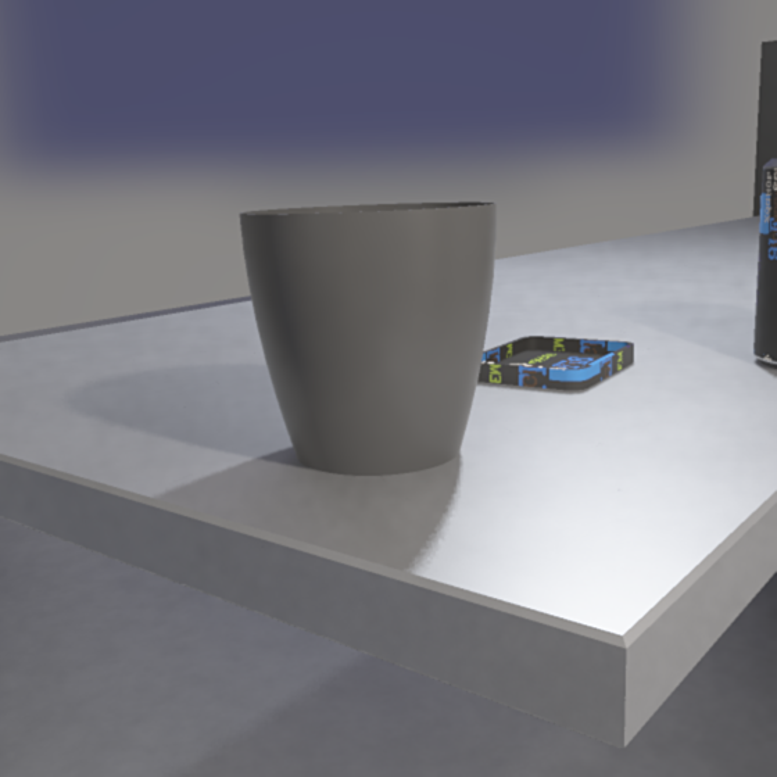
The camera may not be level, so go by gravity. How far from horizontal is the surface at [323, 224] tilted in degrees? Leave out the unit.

88

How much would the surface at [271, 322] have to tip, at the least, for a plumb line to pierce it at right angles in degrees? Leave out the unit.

82

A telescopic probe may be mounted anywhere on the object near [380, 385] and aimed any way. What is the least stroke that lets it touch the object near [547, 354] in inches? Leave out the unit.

3.5

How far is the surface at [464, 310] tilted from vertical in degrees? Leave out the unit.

7

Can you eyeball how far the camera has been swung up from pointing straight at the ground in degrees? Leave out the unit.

77

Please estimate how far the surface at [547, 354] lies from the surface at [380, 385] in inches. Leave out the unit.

9.5

